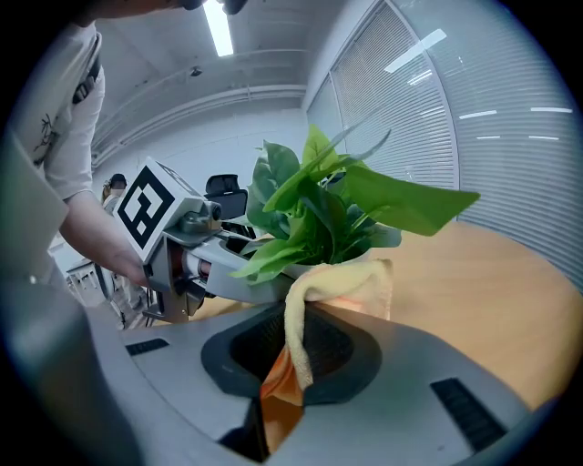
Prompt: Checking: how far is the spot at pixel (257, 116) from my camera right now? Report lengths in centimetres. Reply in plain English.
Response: Relative to the camera, the spot at pixel (257, 116) sits at a depth of 219.4 cm.

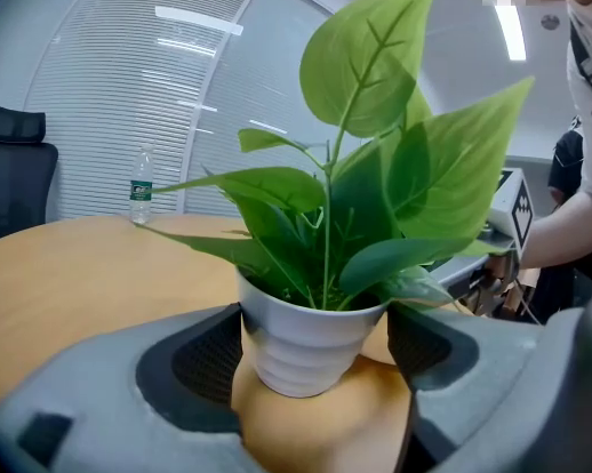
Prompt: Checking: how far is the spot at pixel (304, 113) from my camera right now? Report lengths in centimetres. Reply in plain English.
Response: Relative to the camera, the spot at pixel (304, 113) sits at a depth of 92.0 cm.

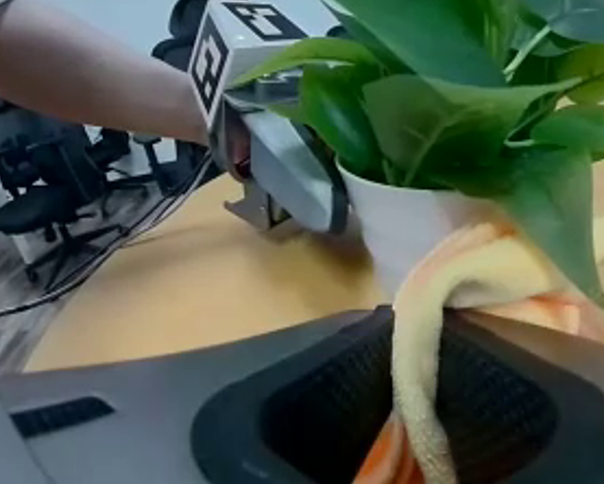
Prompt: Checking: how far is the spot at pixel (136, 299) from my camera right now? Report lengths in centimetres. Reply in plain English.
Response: Relative to the camera, the spot at pixel (136, 299) sits at a depth of 26.9 cm.

